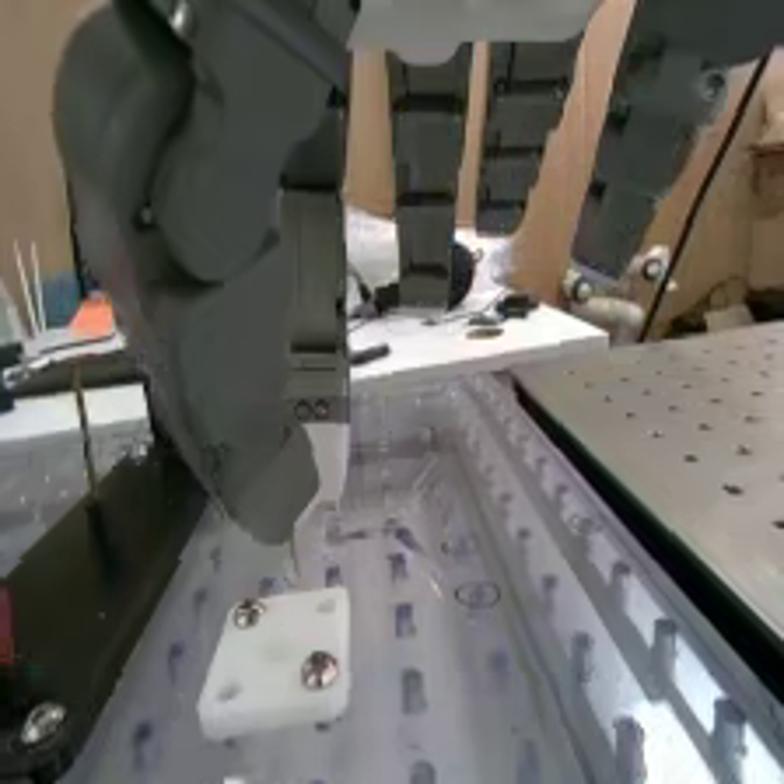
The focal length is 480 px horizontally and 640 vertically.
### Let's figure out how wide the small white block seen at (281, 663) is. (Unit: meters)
0.040 m

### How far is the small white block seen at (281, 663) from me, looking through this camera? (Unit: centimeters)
13.4 cm

